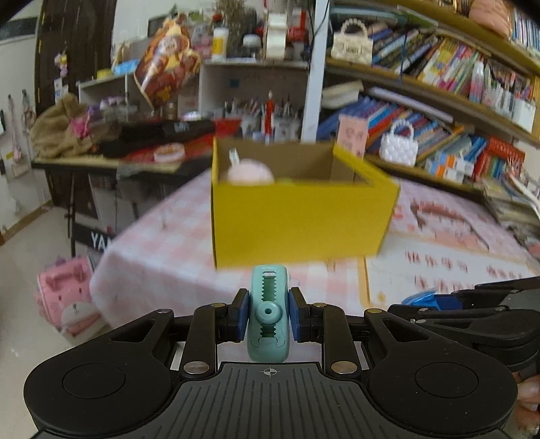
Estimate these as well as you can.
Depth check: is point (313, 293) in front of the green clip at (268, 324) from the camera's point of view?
No
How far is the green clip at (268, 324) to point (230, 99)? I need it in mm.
1047 mm
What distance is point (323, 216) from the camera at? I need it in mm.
297 mm
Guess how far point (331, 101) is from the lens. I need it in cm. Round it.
70 cm
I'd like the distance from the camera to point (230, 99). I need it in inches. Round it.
38 in
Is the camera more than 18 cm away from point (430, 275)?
Yes
